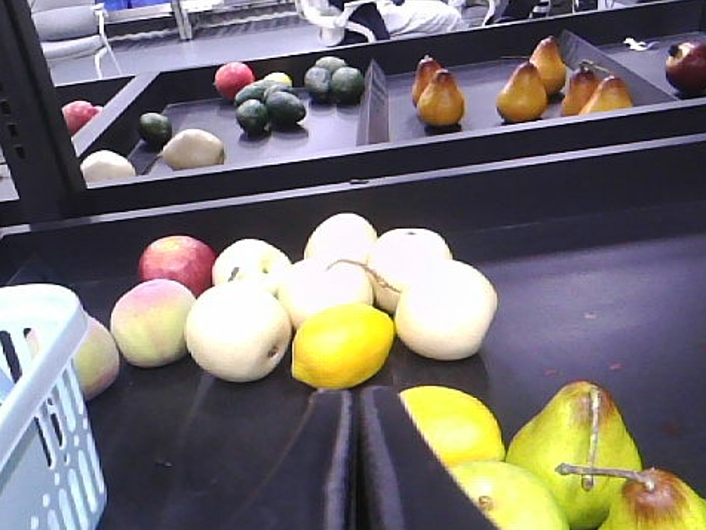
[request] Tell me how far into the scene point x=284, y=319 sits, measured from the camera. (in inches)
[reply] 24.0 in
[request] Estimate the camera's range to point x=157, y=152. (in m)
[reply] 1.268 m
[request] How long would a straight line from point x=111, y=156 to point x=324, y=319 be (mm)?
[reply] 569 mm
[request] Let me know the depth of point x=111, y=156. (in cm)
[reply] 101.6 cm
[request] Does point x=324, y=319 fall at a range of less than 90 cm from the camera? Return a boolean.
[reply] true
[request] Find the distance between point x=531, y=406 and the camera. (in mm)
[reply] 539 mm
